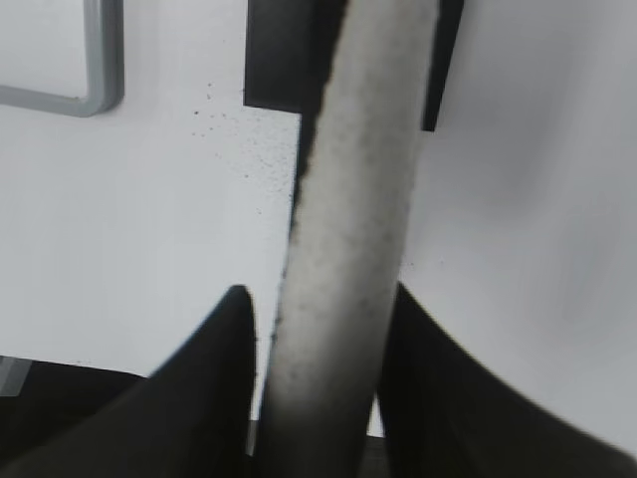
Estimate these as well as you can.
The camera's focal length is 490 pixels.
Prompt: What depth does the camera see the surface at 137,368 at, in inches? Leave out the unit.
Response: 10.8

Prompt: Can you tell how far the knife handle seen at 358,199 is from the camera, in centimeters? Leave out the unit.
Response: 6.6

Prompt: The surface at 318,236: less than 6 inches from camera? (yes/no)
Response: Yes

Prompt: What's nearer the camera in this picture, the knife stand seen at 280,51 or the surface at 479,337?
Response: knife stand seen at 280,51

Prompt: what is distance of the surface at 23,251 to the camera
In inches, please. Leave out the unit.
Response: 9.4

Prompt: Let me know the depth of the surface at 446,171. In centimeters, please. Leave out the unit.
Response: 21.3

